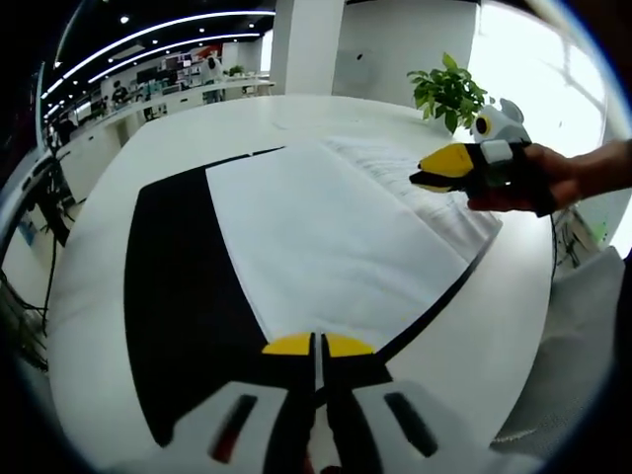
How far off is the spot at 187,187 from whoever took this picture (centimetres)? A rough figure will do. Roughly 23cm from the viewpoint.
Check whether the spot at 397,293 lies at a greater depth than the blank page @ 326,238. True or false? False.
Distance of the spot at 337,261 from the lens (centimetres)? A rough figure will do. It's about 16cm away.
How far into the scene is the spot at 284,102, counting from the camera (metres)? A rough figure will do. Depth: 0.68m.
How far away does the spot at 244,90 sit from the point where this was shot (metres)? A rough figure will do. Estimated at 3.80m.
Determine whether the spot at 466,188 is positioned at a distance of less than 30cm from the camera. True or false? True.
